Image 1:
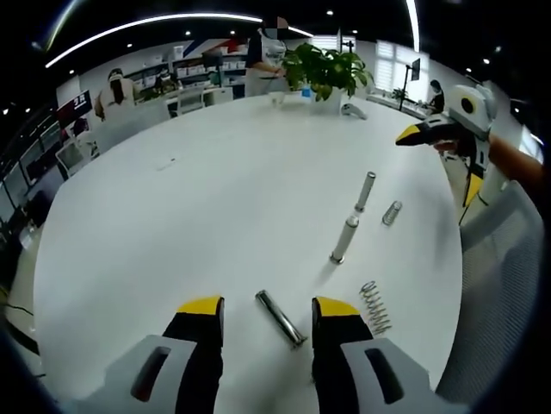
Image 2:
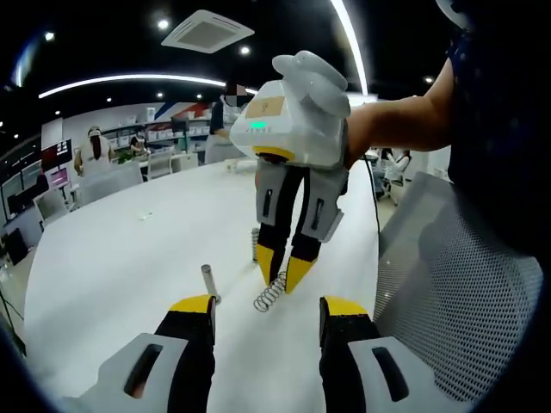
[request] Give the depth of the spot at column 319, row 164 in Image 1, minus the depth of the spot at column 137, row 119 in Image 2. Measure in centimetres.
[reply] -325.8
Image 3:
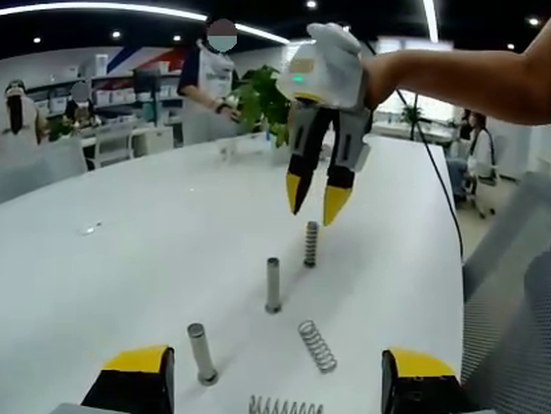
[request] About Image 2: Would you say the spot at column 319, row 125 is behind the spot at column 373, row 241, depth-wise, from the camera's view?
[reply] No.
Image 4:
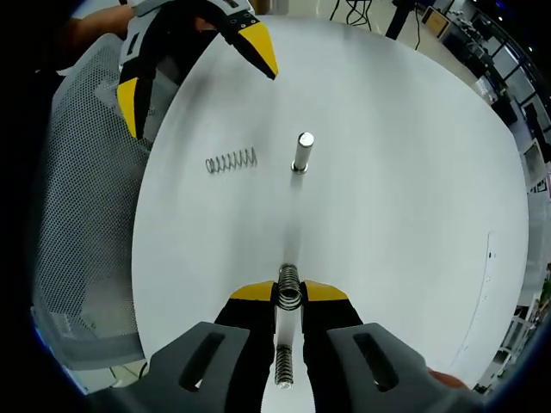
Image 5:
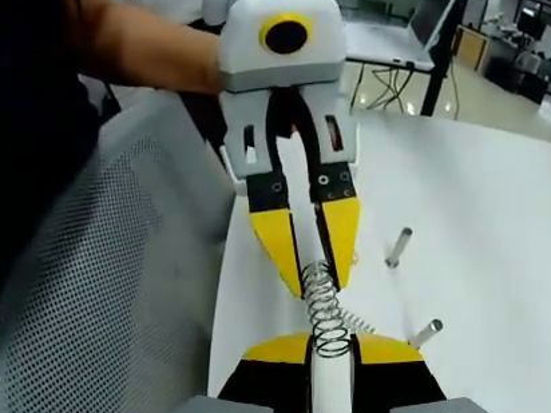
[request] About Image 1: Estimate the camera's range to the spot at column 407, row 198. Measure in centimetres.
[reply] 25.4
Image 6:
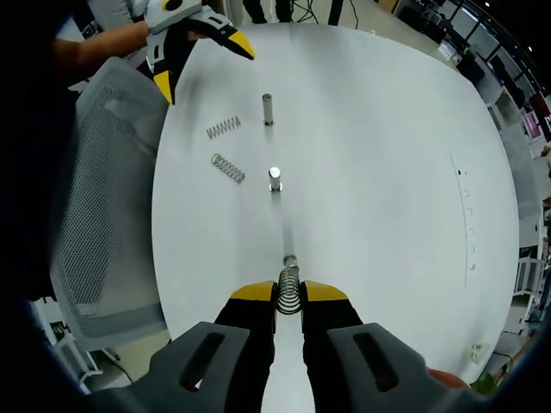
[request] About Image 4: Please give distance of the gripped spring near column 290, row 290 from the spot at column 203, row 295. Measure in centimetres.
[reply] 10.1
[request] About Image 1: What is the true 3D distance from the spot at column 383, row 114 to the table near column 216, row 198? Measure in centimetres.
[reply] 119.4
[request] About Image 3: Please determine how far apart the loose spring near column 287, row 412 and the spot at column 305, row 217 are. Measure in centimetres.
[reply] 35.6
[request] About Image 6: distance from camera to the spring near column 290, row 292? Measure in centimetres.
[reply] 10.6
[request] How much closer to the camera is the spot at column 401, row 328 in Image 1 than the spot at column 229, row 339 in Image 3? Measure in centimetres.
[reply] 11.4
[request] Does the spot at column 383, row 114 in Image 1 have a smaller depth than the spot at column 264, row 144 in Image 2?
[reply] No.
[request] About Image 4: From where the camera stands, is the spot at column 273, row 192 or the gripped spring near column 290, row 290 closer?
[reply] gripped spring near column 290, row 290
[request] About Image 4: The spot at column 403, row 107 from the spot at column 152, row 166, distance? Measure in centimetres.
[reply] 34.6
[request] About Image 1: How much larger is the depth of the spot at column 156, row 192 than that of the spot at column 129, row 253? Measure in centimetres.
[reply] 9.6
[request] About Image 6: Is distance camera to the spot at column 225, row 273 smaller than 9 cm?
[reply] No.
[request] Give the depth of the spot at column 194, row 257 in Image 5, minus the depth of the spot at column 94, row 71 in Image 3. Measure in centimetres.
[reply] -371.4
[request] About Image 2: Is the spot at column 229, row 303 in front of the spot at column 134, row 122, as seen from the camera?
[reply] Yes.
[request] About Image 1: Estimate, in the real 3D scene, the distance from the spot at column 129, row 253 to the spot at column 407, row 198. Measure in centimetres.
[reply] 43.8
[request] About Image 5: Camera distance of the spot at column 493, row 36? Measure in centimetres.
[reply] 268.0
